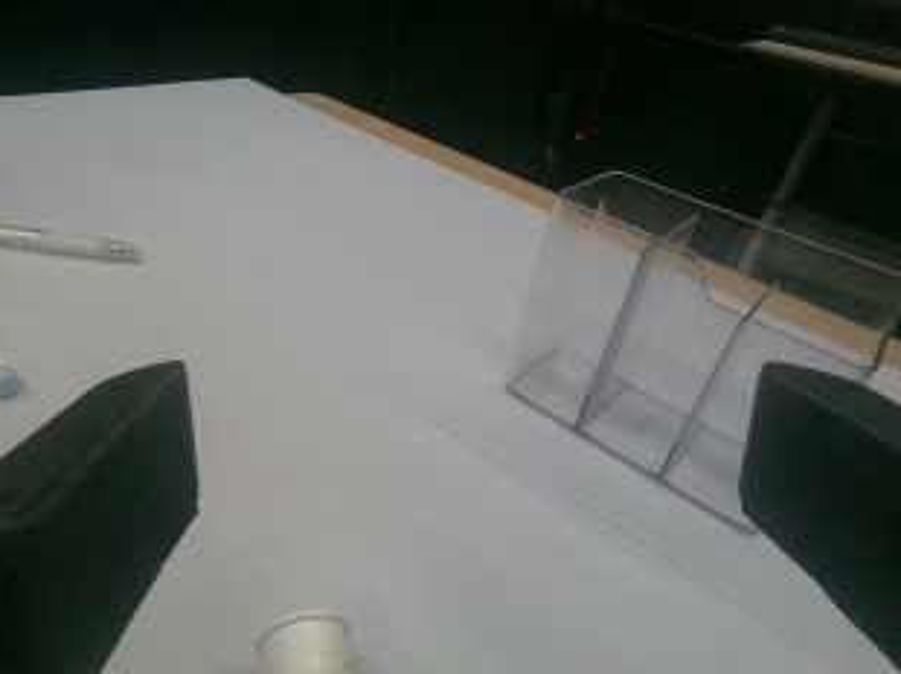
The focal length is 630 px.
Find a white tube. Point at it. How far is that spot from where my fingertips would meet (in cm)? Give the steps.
Where the fingertips would meet: at (450, 385), depth: about 11.2 cm
White tube: at (303, 643), depth: about 16.7 cm
Forward = object depth - fingertip depth = 16.7 - 11.2 = 5.5 cm
Right of the fingertips: about -3.4 cm
Down from the fingertips: about 7.2 cm
Straight-line distance = sqrt(forward^2 + right^2 + down^2) = sqrt(5.5^2 + (-3.4)^2 + 7.2^2) = 9.7 cm
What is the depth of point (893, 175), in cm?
164.4
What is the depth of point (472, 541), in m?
0.234
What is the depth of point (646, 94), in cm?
188.4
